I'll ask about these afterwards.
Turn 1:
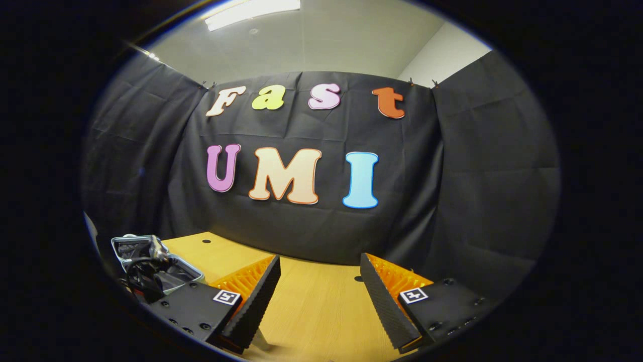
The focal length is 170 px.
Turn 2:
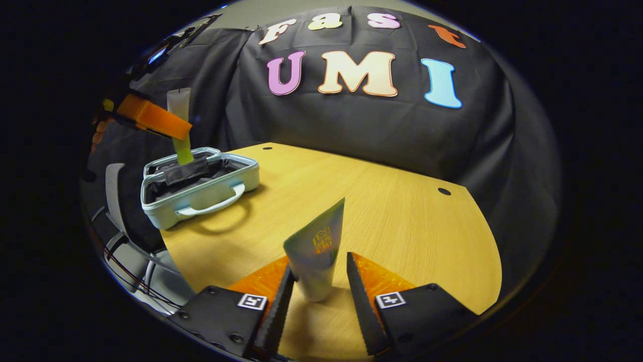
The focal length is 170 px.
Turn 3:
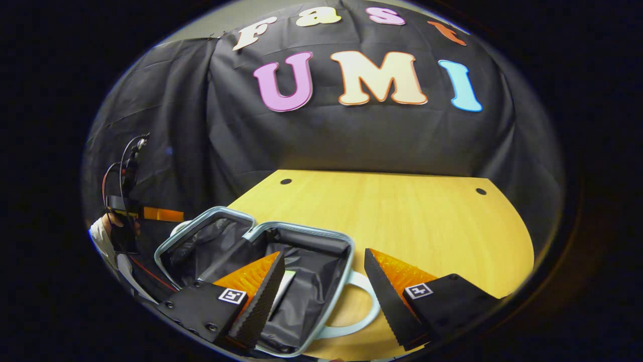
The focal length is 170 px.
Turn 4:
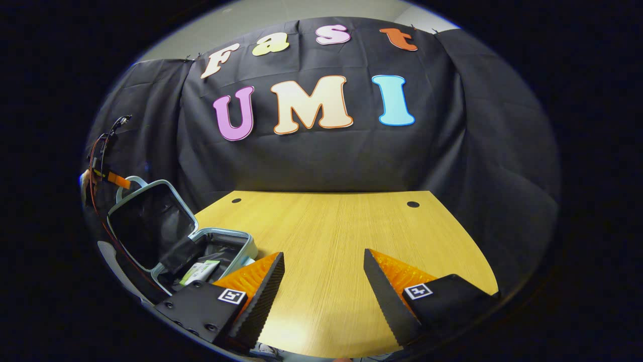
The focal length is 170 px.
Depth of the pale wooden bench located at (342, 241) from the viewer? 45.2 cm.
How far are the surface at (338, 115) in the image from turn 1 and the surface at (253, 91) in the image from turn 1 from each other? 65.0 cm.
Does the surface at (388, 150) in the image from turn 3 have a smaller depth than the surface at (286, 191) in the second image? No.
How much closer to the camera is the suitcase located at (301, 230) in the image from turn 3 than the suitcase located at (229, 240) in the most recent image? 6.1 cm.
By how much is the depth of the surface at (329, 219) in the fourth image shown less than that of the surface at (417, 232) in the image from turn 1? 15.5 cm.
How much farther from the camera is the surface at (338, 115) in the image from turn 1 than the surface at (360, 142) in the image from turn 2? 11.1 cm.
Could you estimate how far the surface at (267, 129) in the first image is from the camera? 81.1 cm.
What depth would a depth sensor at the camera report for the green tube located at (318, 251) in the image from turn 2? 10.6 cm.
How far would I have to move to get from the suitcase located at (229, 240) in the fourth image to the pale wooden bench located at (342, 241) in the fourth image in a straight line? 35.2 cm.
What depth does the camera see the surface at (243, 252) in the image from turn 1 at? 72.1 cm.
